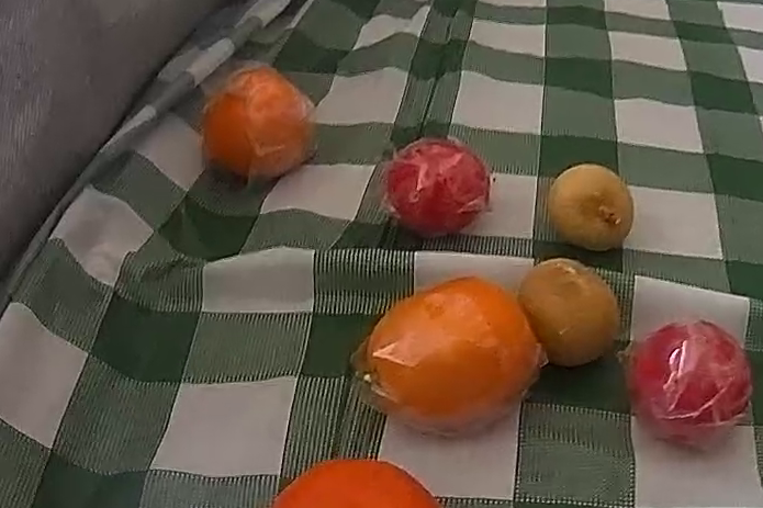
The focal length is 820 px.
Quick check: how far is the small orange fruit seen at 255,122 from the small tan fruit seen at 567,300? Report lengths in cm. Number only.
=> 12.1
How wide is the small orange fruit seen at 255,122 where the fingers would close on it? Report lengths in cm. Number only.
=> 3.7
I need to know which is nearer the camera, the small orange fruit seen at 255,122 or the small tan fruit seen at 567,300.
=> small tan fruit
